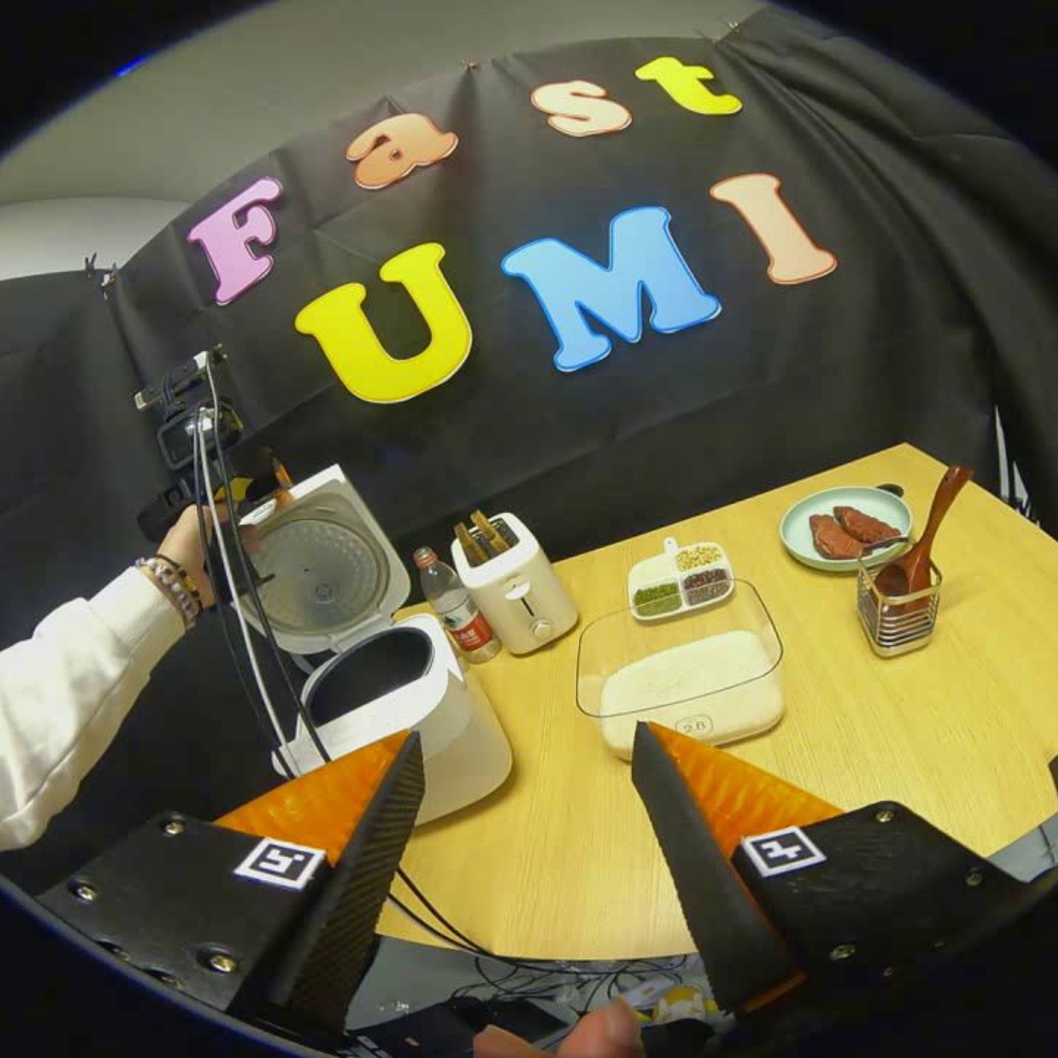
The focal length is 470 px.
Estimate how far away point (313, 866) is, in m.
0.061
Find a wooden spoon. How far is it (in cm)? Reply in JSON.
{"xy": [904, 578], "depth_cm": 35.4}
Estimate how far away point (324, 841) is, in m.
0.077
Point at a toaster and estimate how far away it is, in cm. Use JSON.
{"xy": [519, 592], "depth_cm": 64.8}
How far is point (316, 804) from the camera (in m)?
0.092
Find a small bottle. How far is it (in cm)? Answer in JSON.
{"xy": [447, 597], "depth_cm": 67.8}
